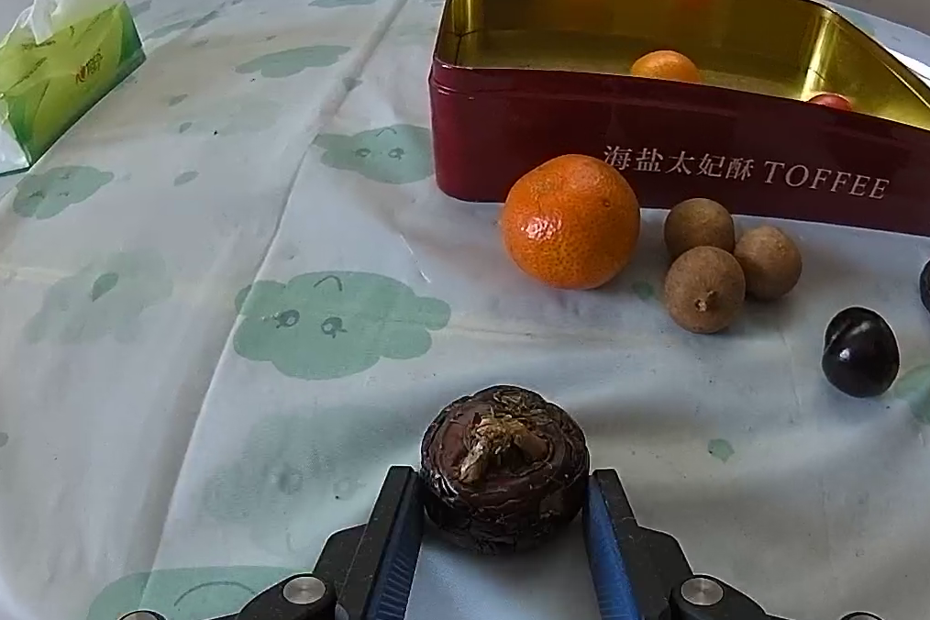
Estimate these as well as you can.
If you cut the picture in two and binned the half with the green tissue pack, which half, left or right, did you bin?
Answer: left
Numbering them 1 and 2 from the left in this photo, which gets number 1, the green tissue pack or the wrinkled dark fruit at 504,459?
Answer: the green tissue pack
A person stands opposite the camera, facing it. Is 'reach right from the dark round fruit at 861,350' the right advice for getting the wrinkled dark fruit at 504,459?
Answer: yes
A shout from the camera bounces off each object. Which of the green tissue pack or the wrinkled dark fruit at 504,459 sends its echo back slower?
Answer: the green tissue pack
